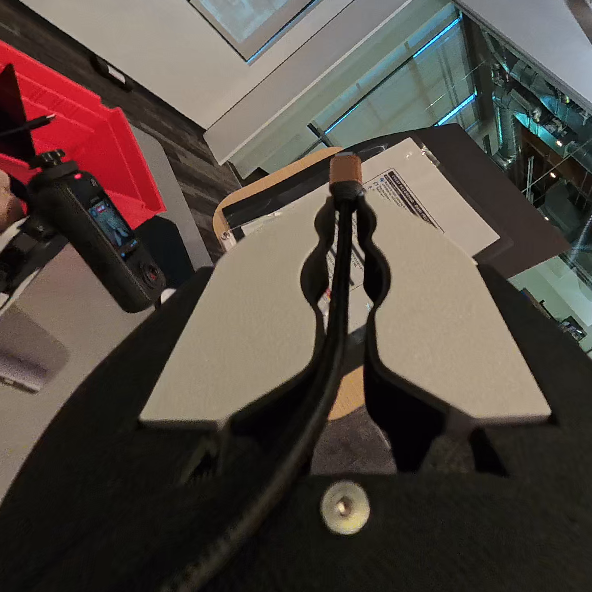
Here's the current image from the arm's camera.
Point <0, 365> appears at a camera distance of 41 cm.
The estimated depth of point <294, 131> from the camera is 369 cm.
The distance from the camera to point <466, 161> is 60 cm.
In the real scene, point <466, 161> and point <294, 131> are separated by 339 cm, point to point.
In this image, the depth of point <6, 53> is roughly 49 cm.
